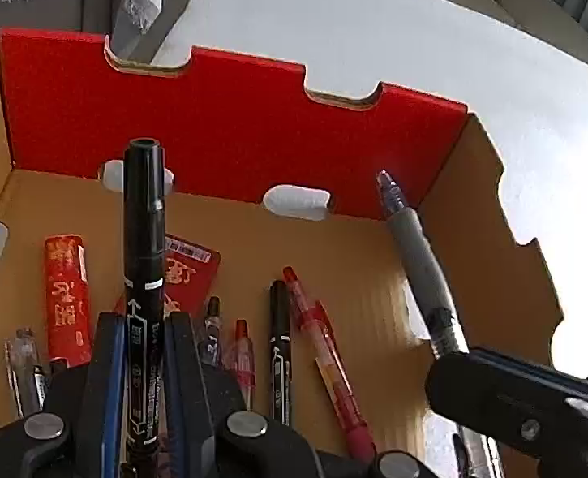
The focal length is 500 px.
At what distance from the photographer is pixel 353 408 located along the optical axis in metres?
0.207

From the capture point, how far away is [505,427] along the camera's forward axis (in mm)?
109

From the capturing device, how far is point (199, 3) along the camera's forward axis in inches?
16.44

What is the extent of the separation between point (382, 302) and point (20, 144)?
204 millimetres

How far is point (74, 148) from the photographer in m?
0.228

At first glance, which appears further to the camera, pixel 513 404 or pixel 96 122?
pixel 96 122

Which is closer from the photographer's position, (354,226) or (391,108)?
(391,108)

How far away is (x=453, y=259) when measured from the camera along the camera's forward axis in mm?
247

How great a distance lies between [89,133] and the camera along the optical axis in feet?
0.730

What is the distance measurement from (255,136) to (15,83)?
0.384 feet

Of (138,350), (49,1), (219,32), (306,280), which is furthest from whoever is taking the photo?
(49,1)

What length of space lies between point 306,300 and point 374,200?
7.9 cm

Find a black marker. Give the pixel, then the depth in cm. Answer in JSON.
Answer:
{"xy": [139, 234], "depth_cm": 10.3}

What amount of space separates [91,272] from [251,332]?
0.259 ft

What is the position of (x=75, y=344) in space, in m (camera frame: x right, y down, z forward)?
(-0.084, 0.043, 0.181)

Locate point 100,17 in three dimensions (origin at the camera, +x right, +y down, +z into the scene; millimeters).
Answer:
(-385, -470, 918)

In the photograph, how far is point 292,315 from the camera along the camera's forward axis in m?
0.234

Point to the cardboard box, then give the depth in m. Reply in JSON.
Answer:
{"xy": [489, 218], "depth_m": 0.222}

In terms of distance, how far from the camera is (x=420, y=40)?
491 millimetres
